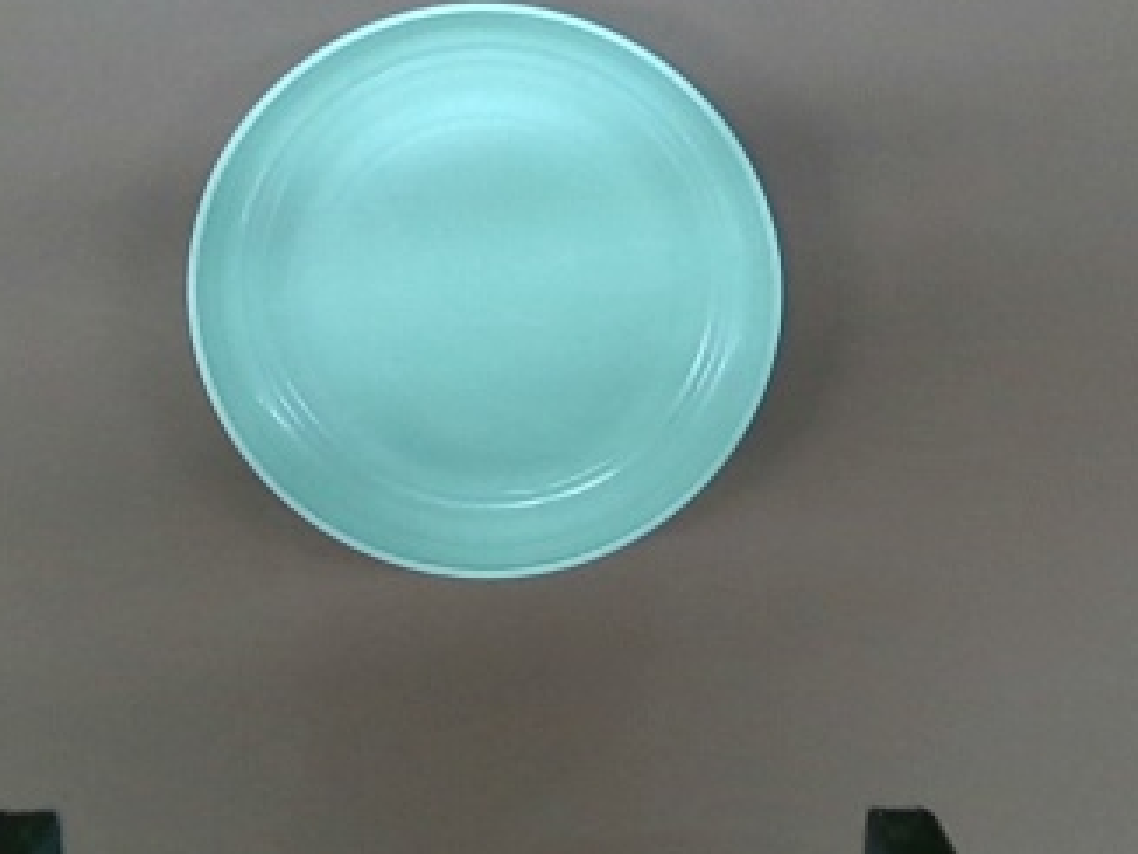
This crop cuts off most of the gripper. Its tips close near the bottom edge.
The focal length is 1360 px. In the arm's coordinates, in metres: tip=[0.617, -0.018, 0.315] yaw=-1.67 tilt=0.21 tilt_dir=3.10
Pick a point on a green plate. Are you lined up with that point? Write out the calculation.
Green plate: pixel (484, 285)
Spot straight below the gripper: (511, 242)
Gap right in the picture ≈ -0.010 m
Gap up in the picture ≈ -0.015 m
Picture right, in the arm's axes = (cos(yaw), sin(yaw)) = (cos(-1.67), sin(-1.67)) = (-0.099, -0.995)
Picture up, in the arm's axes = (-sin(yaw), cos(yaw)) = (0.995, -0.099)
Move = gap right × picture right + gap up × picture up = -0.010 × (-0.099, -0.995) + (-0.015) × (0.995, -0.099) = (-0.014, 0.011) m
New position = tip + move = (0.617, -0.018) + (-0.014, 0.011) = (0.603, -0.007) m
Length of the move = √((-0.014)² + 0.011²) = 0.018 m
Lined up (within 0.02 m)? 0.018 < 0.02, so yes
